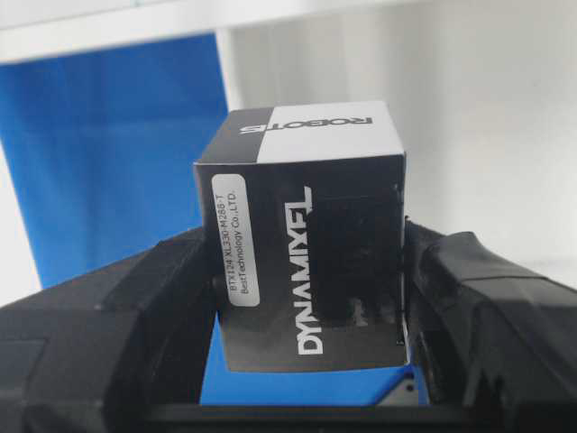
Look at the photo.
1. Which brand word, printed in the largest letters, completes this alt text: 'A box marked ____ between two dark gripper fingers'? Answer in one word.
DYNAMIXEL
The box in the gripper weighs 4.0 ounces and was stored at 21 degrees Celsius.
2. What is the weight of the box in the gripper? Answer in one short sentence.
The box weighs 4.0 ounces.
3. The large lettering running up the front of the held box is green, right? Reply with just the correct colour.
White
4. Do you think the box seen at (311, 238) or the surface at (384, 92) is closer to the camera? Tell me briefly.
Going with the box seen at (311, 238).
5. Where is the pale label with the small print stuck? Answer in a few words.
On the front of the box
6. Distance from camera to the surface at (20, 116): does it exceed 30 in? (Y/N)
N
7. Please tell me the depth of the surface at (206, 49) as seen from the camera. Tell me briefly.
Roughly 14 in from the viewpoint.
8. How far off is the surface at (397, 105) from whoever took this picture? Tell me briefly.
Estimated at 14 in.
